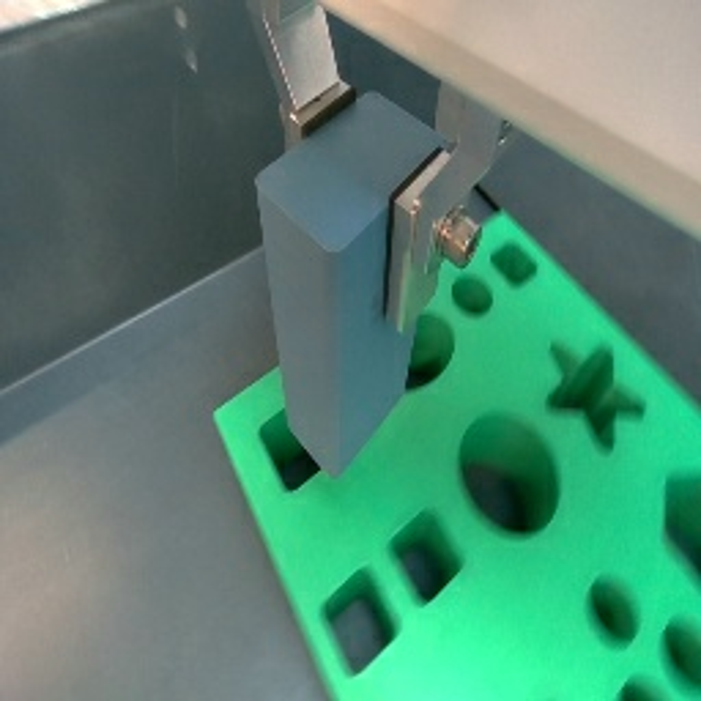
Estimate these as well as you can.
The depth of the spot at pixel <58, 127> is 25.8 cm.
Of the spot at pixel <644, 351> and the spot at pixel <617, 412>, the one farther from the camera is the spot at pixel <644, 351>.
In this image, the depth of the spot at pixel <75, 636> is roughly 23.4 cm.
Measured from the camera, the spot at pixel <491, 480> is 27.4 cm away.
